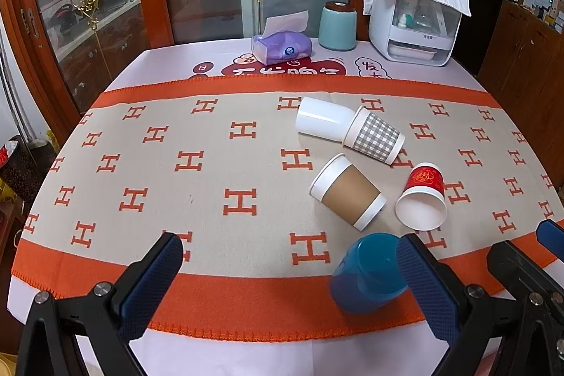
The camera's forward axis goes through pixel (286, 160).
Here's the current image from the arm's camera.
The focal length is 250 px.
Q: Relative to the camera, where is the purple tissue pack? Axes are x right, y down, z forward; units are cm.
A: (-1.1, -29.1, 58.5)
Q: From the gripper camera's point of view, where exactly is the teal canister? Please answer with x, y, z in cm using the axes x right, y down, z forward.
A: (14.2, -36.1, 64.2)
